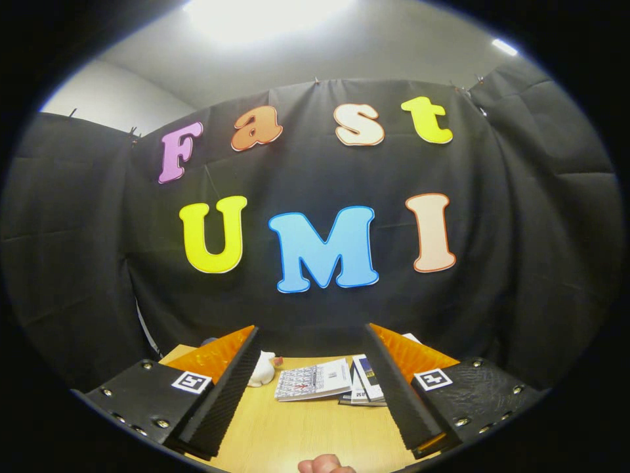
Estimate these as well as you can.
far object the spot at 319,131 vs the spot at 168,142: the spot at 168,142
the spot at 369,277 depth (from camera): 70.6 centimetres
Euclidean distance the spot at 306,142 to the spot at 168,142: 75.9 centimetres
